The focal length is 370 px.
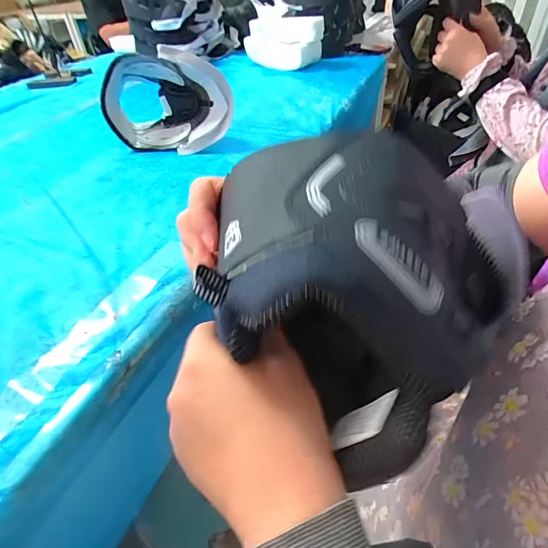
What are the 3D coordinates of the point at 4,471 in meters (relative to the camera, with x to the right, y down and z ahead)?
(-0.229, 0.168, 0.315)

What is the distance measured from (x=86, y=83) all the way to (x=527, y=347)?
142.0 cm

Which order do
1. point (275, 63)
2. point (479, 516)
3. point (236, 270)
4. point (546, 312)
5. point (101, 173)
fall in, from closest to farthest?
1. point (236, 270)
2. point (479, 516)
3. point (546, 312)
4. point (101, 173)
5. point (275, 63)

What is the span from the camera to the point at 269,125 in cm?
91.2

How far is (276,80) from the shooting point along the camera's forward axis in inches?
45.22

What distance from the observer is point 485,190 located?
0.259 meters

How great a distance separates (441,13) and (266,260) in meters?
0.920

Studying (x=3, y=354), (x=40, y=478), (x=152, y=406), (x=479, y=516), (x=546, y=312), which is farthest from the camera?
(x=152, y=406)

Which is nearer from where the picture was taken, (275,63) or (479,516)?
(479,516)

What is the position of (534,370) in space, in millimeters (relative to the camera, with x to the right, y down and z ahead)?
(151, 56, 216)

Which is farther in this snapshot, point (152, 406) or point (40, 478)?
point (152, 406)

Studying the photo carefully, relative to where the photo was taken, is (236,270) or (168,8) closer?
(236,270)

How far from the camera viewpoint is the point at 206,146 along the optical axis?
77.4 cm

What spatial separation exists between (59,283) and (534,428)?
525 mm

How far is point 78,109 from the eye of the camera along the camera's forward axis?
1044mm

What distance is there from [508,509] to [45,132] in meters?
1.085

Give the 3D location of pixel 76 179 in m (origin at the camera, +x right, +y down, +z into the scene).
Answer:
(-0.379, -0.181, 0.715)

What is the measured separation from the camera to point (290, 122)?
911 millimetres

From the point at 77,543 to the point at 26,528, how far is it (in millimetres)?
119

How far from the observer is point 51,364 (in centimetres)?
39.2

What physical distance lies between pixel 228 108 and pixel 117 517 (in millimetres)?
692

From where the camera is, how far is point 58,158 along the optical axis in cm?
78.0

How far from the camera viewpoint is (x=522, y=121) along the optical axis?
673 mm
